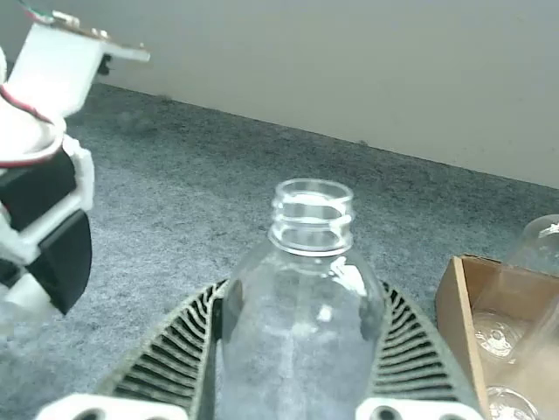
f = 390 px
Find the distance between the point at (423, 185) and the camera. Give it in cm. Depth: 40.7 cm.
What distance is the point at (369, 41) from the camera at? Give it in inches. Estimated at 15.8 in.
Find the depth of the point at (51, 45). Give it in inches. 6.4 in, roughly.
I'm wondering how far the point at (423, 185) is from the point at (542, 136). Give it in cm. My estimate is 13.6 cm.
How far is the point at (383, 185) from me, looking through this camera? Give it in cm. Roughly 39.7 cm.
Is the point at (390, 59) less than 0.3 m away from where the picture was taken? no
